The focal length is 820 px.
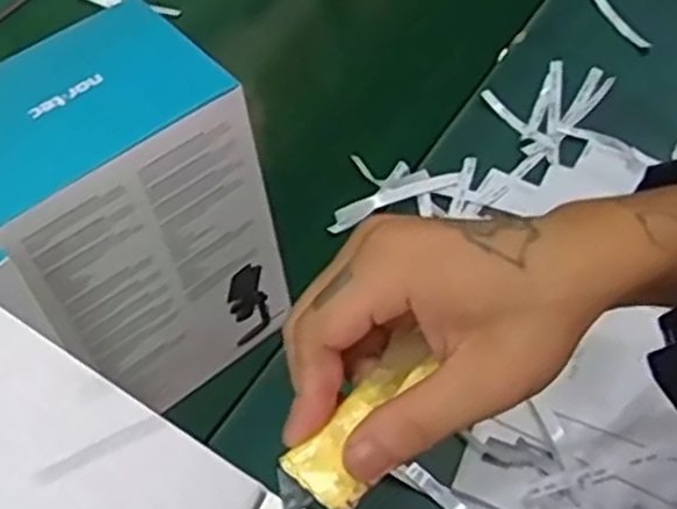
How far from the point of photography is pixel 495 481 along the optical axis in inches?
20.42

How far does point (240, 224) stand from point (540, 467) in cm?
24.0

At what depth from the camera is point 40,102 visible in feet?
1.42

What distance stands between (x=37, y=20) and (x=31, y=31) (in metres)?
0.02

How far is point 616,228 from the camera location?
0.30 meters

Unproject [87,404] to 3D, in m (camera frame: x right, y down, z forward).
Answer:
(-0.083, 0.050, 0.271)

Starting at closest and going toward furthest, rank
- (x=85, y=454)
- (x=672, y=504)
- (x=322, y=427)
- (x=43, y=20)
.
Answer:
(x=85, y=454) < (x=322, y=427) < (x=672, y=504) < (x=43, y=20)

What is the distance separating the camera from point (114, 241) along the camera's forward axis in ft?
1.44

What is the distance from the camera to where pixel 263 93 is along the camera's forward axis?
195.3cm

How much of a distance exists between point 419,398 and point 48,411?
0.401ft

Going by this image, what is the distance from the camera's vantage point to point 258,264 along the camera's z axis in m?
0.54

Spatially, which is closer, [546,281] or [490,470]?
[546,281]

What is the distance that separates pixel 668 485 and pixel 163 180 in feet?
1.16

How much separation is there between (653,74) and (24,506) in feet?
2.21

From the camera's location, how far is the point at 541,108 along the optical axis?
71.9cm

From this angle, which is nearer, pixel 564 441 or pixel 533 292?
pixel 533 292

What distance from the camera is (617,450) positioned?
20.47 inches

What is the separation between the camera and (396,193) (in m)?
0.66

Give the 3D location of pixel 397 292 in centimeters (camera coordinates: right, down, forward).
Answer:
(2.0, 1.3, 27.9)

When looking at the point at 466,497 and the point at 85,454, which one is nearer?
the point at 85,454

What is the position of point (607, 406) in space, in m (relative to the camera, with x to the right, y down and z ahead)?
(0.173, 0.097, 0.534)

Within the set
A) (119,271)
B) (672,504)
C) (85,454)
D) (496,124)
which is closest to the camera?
(85,454)

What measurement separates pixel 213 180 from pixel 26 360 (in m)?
0.21
